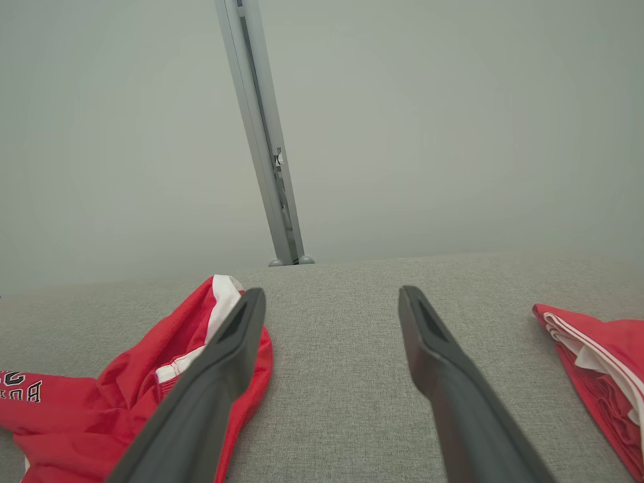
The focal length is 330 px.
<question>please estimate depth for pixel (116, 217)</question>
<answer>The distance between the lens and pixel (116, 217) is 846 millimetres.</answer>
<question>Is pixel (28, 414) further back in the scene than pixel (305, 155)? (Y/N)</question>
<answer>N</answer>
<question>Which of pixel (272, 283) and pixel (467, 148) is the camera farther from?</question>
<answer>In terms of distance to the camera, between pixel (272, 283) and pixel (467, 148) the larger belongs to pixel (467, 148).</answer>
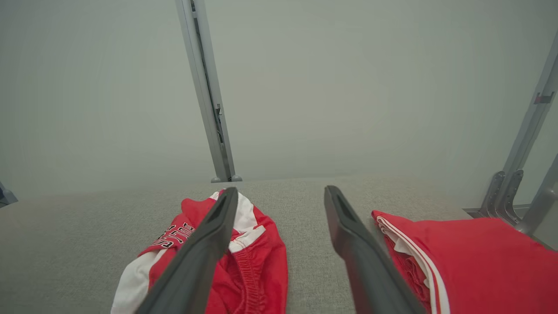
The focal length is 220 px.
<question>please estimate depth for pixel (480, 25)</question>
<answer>The distance between the lens and pixel (480, 25) is 549 millimetres.</answer>
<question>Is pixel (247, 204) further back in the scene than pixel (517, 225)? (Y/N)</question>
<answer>N</answer>
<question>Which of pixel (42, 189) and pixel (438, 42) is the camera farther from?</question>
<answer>In terms of distance to the camera, between pixel (42, 189) and pixel (438, 42) the larger belongs to pixel (42, 189).</answer>
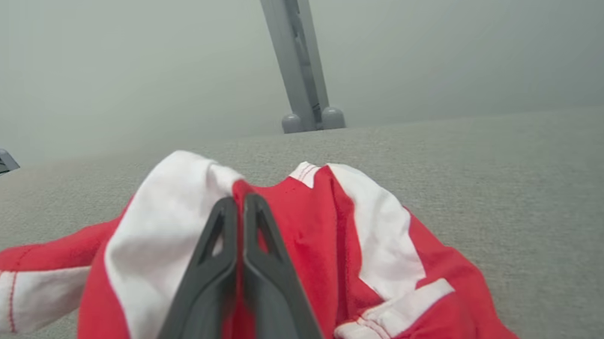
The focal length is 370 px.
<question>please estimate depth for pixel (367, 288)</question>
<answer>The distance between the lens and pixel (367, 288) is 201 millimetres.</answer>
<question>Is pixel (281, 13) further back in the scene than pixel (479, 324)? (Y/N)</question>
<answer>Y</answer>
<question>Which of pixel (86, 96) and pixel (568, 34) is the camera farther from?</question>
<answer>In terms of distance to the camera, between pixel (86, 96) and pixel (568, 34) the larger belongs to pixel (86, 96).</answer>
